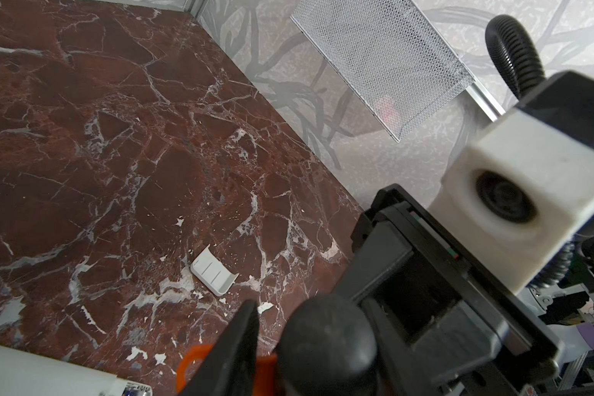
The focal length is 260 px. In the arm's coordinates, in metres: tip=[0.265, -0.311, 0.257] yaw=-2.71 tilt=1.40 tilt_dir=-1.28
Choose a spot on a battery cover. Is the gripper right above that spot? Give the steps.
Battery cover: at (214, 271)
Where the gripper would land: below the image
Gap right in the image ≈ 0.037 m
Gap up in the image ≈ 0.140 m
Image right, in the arm's axes = (cos(yaw), sin(yaw)) = (cos(-2.71), sin(-2.71)) = (-0.908, -0.418)
Image up, in the arm's axes = (-sin(yaw), cos(yaw)) = (0.418, -0.908)
Move = gap right × image right + gap up × image up = 0.037 × (-0.908, -0.418) + 0.140 × (0.418, -0.908) = (0.025, -0.143) m
Goal = tip + move = (0.265, -0.311) + (0.025, -0.143) = (0.290, -0.454) m
Distance to move = √(0.025² + (-0.143)²) = 0.145 m
Lined up (within 0.02 m)? 0.145 ≥ 0.02, so no
